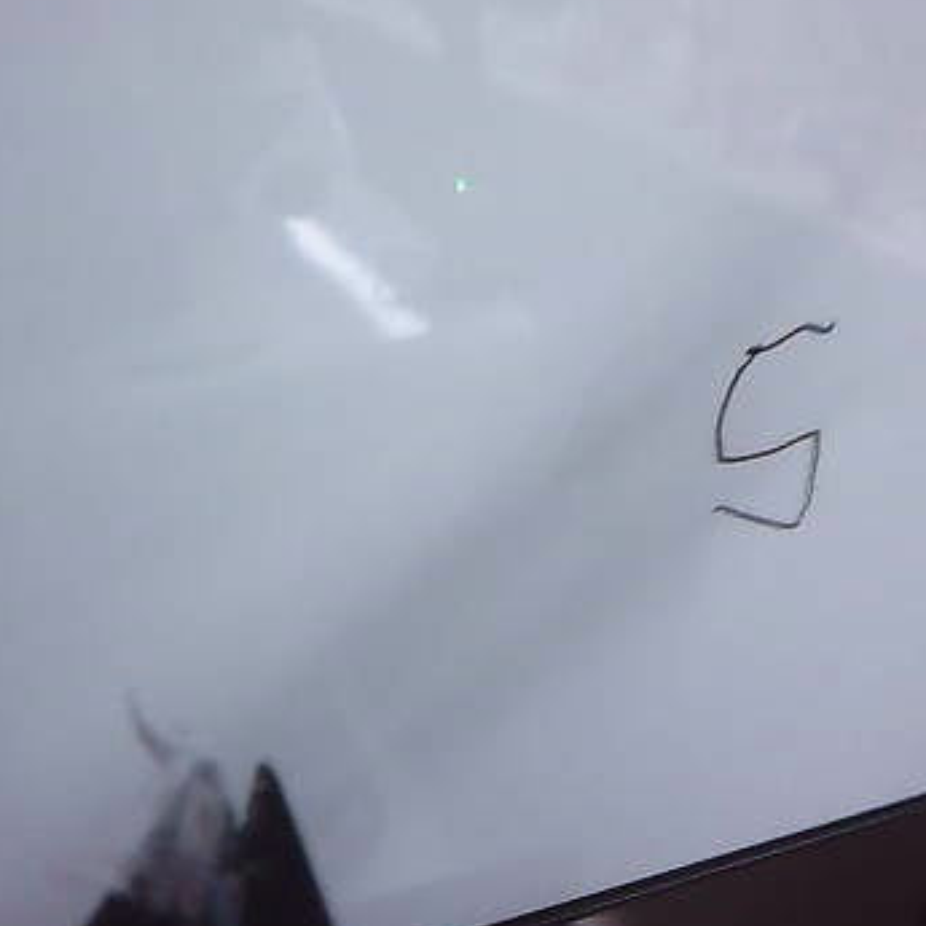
The side of the gripper that the whiteboard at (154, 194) is on is the left.
The whiteboard lies ahead of the gripper tips, along the gripper axis, by 31 cm.
